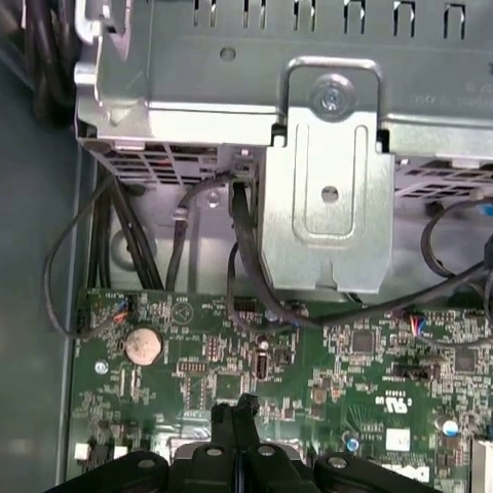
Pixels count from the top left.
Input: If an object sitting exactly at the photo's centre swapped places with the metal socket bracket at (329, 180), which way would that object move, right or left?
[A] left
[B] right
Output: B
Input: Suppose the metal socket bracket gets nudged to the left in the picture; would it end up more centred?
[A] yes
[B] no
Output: A
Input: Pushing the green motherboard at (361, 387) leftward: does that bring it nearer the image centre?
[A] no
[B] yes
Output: B
